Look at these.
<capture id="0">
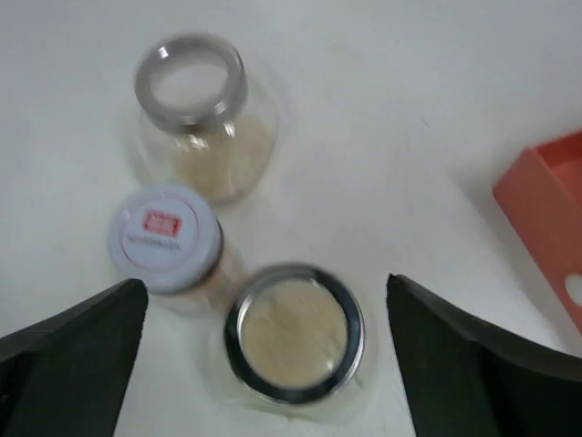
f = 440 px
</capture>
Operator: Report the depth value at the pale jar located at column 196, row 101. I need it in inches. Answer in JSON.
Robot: {"result_in": 10.4}
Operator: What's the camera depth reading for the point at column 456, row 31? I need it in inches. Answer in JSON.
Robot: {"result_in": 15.7}
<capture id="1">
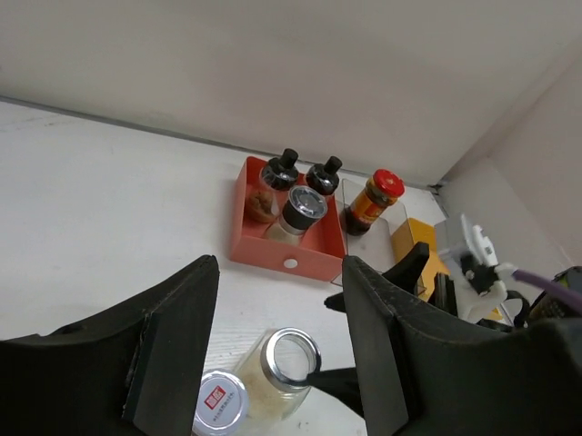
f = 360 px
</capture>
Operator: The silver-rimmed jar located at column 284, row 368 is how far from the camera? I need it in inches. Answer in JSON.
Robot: {"result_in": 14.8}
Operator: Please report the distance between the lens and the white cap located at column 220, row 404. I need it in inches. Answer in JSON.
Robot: {"result_in": 13.0}
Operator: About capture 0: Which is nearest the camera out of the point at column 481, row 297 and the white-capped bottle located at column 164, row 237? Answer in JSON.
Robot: {"result": "white-capped bottle located at column 164, row 237"}
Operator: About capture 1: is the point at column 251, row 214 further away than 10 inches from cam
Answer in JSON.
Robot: {"result": true}
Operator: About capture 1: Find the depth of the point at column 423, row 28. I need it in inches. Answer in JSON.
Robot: {"result_in": 25.4}
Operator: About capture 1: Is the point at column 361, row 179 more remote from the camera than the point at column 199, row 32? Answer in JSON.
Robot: {"result": true}
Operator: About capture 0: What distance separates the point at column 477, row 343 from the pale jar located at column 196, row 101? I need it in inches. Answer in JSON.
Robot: {"result_in": 8.8}
